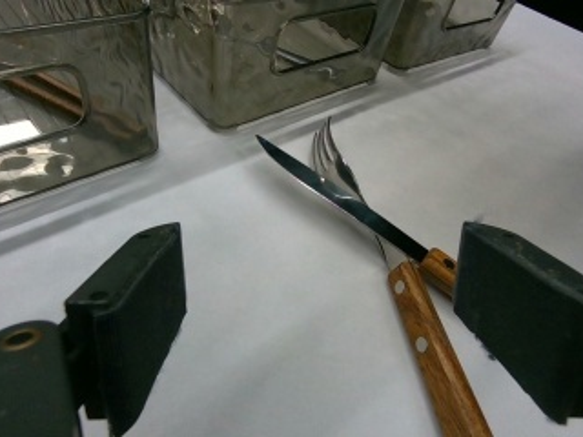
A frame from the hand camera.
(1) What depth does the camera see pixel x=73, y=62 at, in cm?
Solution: approx. 15.3 cm
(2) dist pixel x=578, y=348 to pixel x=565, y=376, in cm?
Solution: approx. 0.6 cm
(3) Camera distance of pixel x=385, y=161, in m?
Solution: approx. 0.245 m
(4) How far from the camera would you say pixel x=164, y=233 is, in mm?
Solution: approx. 89 mm
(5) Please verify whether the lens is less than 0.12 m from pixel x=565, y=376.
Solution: yes
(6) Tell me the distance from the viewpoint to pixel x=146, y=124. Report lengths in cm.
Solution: approx. 19.8 cm
